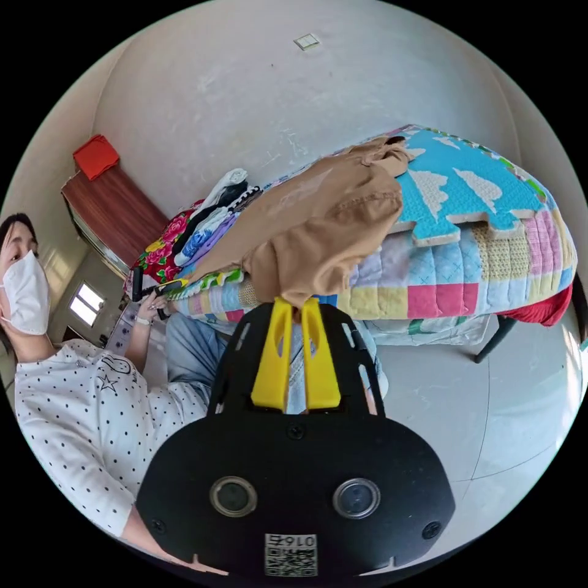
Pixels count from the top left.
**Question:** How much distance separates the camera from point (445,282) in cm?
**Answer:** approx. 14.6 cm

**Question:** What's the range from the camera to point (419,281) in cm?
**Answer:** approx. 16.1 cm

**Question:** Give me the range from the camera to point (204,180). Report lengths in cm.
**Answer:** approx. 119.3 cm

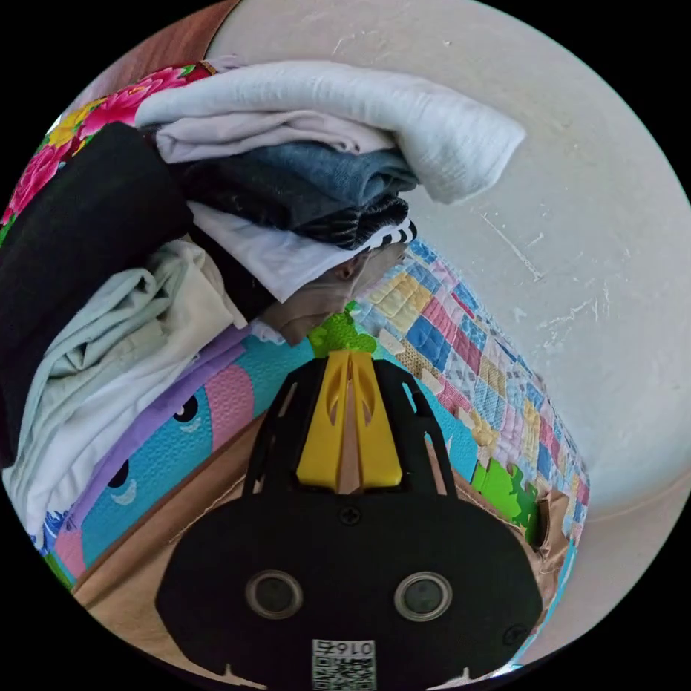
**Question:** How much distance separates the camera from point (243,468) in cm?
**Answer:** approx. 14.8 cm

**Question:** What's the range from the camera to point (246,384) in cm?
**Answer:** approx. 18.2 cm

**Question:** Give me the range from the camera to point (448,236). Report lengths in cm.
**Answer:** approx. 40.3 cm

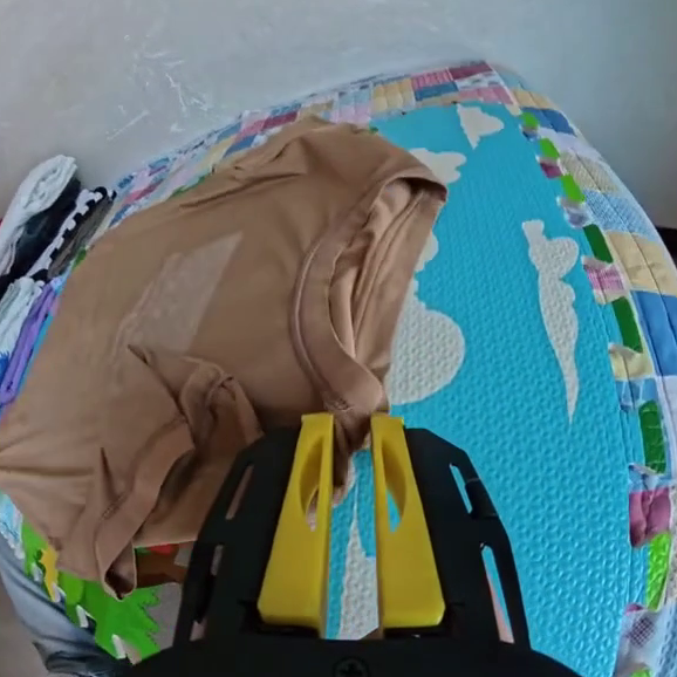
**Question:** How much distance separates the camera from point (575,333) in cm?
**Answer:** approx. 20.1 cm

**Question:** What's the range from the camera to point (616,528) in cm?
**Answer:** approx. 12.8 cm

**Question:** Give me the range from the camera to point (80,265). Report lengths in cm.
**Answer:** approx. 67.1 cm

